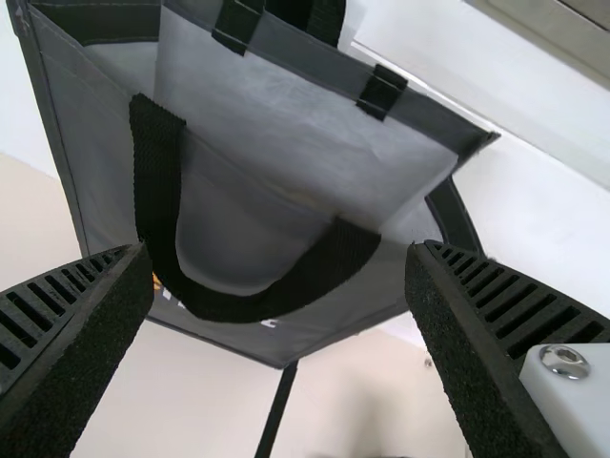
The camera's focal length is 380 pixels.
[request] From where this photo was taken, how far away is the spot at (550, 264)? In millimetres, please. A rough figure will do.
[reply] 398 mm
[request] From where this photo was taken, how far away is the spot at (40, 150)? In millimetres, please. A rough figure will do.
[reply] 509 mm
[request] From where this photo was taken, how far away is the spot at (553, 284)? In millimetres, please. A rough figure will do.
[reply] 422 mm
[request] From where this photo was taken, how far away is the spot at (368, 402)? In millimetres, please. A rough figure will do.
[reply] 562 mm
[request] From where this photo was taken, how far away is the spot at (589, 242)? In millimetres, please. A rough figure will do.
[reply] 360 mm
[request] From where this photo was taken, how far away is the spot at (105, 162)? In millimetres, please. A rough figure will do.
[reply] 240 mm
